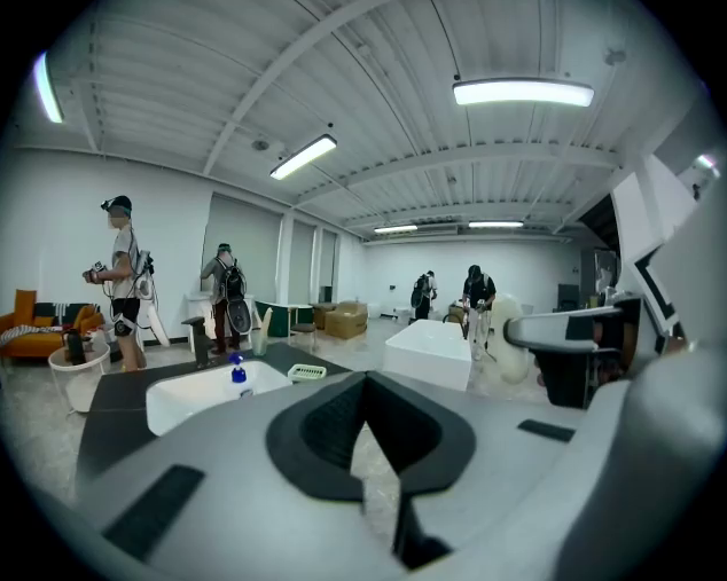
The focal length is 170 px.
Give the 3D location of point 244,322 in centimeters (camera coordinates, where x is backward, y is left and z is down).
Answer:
(-203.8, 159.0, 43.6)

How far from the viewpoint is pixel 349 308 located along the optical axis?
3.361 meters

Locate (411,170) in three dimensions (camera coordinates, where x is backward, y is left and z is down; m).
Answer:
(-1.950, -0.625, -1.577)

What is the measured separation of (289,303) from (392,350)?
286.6cm

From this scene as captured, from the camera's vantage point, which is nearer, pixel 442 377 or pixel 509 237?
pixel 442 377

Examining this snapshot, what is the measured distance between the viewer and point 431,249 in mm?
4452

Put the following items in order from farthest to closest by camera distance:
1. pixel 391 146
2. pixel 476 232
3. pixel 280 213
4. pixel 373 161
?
pixel 476 232 → pixel 280 213 → pixel 373 161 → pixel 391 146

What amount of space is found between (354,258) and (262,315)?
306.2cm

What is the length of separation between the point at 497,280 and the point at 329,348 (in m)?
4.161

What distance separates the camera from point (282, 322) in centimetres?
273.1

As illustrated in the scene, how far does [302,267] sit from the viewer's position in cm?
383.9

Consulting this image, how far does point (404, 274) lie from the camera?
189.63 inches

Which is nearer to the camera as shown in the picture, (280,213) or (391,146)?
(391,146)

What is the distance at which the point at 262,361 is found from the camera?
1.928 ft

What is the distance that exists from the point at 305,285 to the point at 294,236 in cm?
116.2

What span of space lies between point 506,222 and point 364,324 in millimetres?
3598

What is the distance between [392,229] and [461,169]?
2203mm

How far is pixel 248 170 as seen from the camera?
2.080m

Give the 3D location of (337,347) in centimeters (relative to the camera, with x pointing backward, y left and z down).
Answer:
(-262.3, 40.3, 90.1)

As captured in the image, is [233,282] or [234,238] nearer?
[233,282]

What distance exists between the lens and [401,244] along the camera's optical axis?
4.827 metres

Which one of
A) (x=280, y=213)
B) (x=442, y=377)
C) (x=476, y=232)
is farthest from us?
(x=476, y=232)

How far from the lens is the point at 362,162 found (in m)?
2.112
